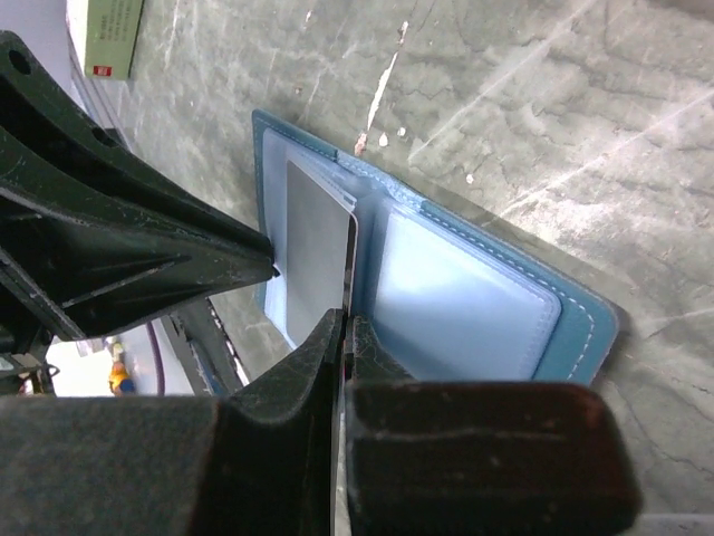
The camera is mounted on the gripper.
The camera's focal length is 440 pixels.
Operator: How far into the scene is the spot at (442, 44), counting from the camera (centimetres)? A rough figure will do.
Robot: The camera sees the spot at (442, 44) at a depth of 11 cm.
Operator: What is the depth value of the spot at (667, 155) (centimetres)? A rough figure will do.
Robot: The estimated depth of the spot at (667, 155) from the camera is 8 cm.
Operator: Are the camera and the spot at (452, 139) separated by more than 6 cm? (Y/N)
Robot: Y
